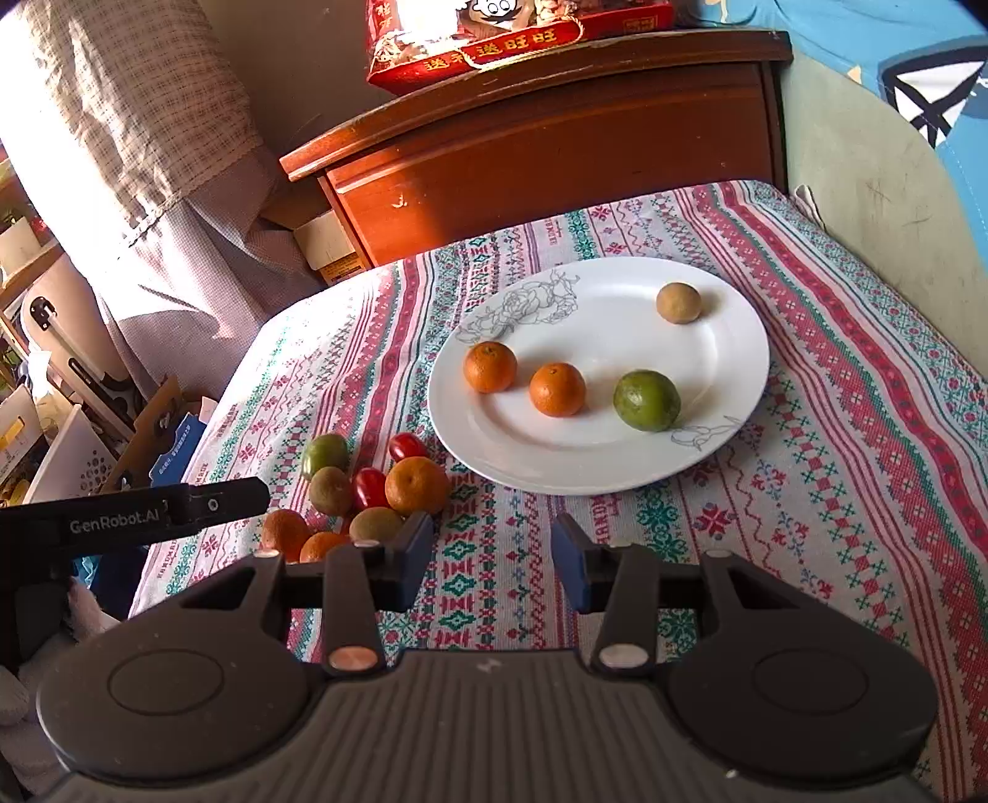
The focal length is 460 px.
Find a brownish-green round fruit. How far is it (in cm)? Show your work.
Pixel: (331, 495)
Endpoints: (330, 466), (330, 515)
Apparent size = 515 − 466 = 49 px
Physical size ≈ 2.8 cm
Distance from the camera = focal length × physical size / apparent size = 460 × 2.8 / 49 = 26.3 cm
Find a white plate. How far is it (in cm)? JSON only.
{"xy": [591, 316], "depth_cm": 29.7}
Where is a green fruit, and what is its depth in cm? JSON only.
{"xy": [646, 397], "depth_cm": 20.2}
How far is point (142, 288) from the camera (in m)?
0.504
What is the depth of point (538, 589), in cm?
18.6
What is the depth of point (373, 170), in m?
0.389
